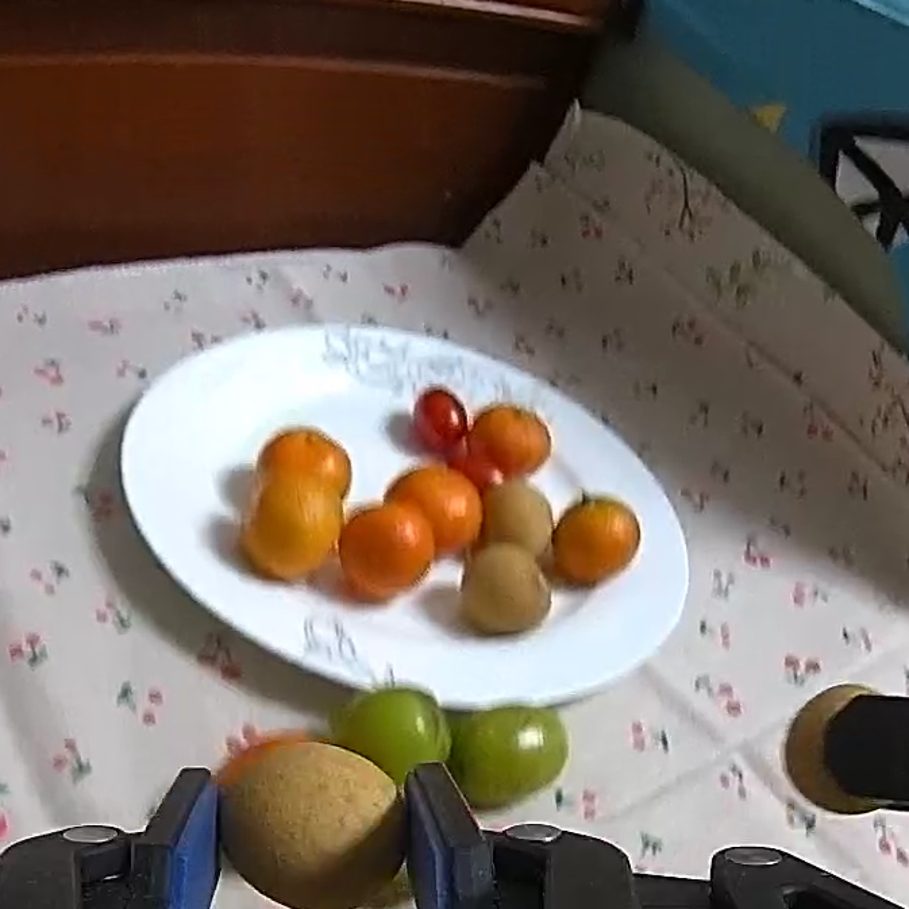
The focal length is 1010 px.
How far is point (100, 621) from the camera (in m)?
0.30
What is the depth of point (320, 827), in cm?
13.8
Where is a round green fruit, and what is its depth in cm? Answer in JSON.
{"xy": [509, 751], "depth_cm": 25.7}
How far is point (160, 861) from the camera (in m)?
0.11
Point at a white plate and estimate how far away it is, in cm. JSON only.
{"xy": [195, 435], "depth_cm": 35.5}
